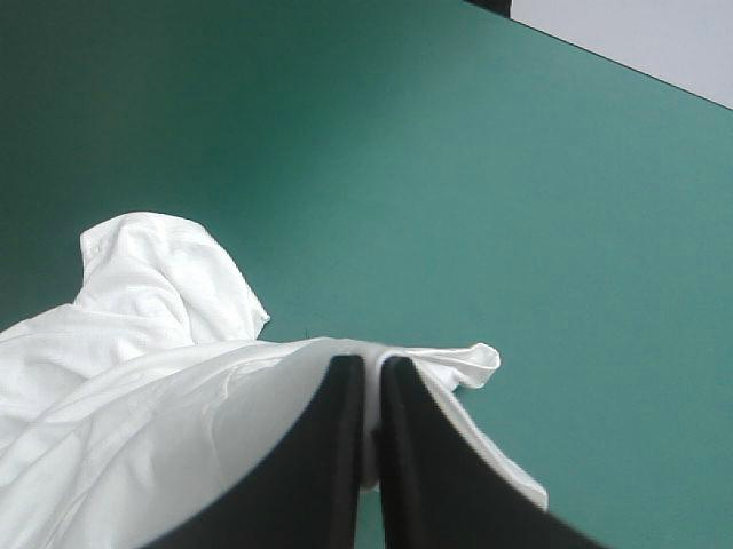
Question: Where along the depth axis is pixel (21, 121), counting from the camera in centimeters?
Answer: 47.0 centimeters

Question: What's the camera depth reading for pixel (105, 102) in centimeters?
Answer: 48.6 centimeters

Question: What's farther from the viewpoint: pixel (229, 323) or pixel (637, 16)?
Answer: pixel (637, 16)

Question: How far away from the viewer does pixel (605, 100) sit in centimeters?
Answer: 53.8 centimeters

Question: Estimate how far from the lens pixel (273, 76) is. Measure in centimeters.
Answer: 51.3 centimeters

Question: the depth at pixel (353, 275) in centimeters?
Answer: 45.0 centimeters

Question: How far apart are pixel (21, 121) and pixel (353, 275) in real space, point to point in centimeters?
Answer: 30.2 centimeters

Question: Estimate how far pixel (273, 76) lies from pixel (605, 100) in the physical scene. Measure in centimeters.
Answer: 31.1 centimeters

